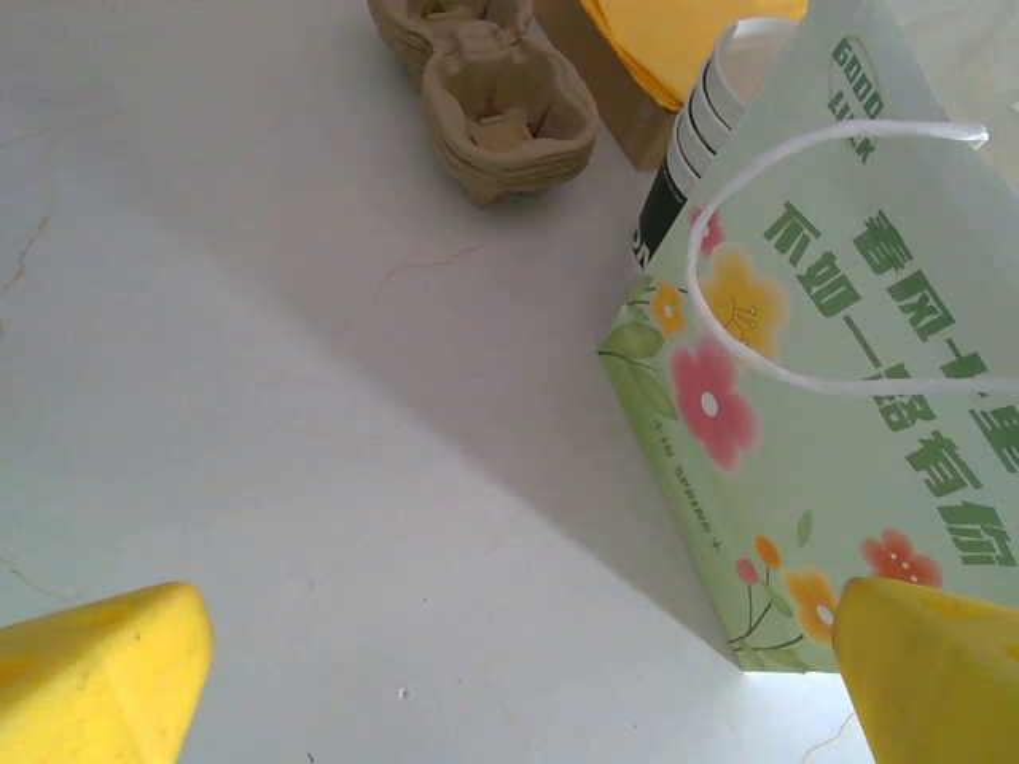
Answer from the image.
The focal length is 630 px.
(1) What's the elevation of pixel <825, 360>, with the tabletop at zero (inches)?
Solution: about 7 inches
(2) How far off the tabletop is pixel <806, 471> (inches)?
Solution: about 5 inches
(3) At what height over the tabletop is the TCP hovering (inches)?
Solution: about 10 inches
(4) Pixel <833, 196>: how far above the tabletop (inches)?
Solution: about 8 inches
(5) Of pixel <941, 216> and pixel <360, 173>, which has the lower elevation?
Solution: pixel <360, 173>
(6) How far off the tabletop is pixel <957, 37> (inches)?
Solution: about 10 inches
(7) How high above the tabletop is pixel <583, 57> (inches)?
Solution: about 1 inch
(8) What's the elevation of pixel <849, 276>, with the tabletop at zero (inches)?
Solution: about 8 inches
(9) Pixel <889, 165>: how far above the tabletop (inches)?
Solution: about 9 inches
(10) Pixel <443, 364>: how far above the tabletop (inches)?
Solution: about 0 inches
